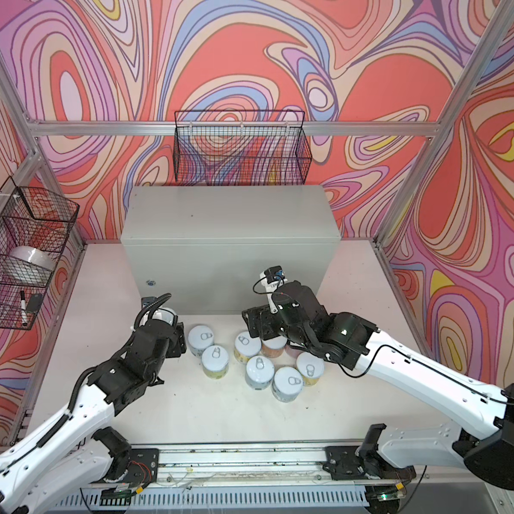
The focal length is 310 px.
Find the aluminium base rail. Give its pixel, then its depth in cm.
(205, 478), 73.1 cm
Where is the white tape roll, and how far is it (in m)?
(29, 263), 0.713 m
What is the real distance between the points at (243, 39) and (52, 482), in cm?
102.5
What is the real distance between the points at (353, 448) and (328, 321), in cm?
42.4
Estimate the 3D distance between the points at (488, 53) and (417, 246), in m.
0.540
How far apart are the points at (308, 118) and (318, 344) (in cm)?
72.0
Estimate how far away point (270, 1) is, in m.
0.739
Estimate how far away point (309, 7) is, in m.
0.747
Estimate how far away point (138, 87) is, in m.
0.860
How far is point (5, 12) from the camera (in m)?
0.722
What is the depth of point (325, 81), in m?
0.865
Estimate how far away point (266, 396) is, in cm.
86.2
